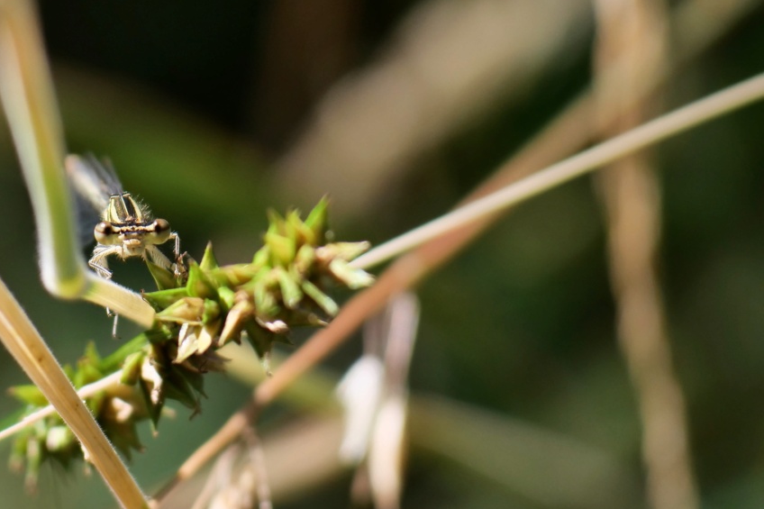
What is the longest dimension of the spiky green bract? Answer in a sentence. I'd say 0.8 inches.
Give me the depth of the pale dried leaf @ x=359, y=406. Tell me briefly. About 3.2 inches.
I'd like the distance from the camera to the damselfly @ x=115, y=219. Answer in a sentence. It's 2.5 inches away.
